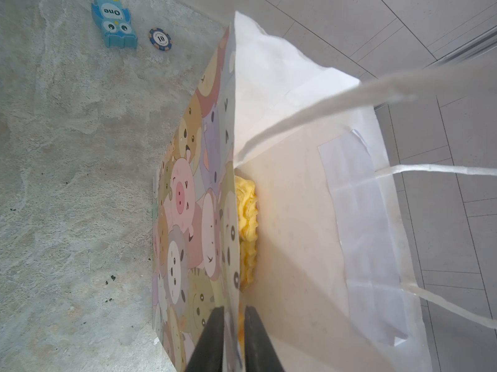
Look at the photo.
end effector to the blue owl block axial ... 35 cm.
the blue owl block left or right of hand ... Left.
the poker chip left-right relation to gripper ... Left.
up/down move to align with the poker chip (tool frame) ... 15 cm up.
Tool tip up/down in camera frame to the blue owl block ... Up.
